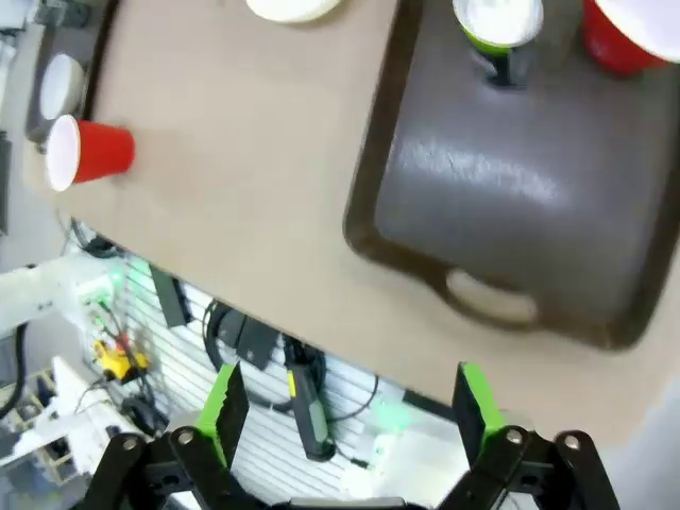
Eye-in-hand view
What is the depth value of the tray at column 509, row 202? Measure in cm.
The tray at column 509, row 202 sits about 30.4 centimeters away.
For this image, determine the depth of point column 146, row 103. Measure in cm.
I'd say 45.1 centimeters.
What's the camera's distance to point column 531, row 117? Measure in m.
The depth is 0.281 meters.
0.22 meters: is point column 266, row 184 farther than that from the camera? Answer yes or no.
Yes.
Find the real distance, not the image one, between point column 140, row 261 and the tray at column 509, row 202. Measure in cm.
About 69.6 centimeters.
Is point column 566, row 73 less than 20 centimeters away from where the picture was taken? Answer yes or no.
No.
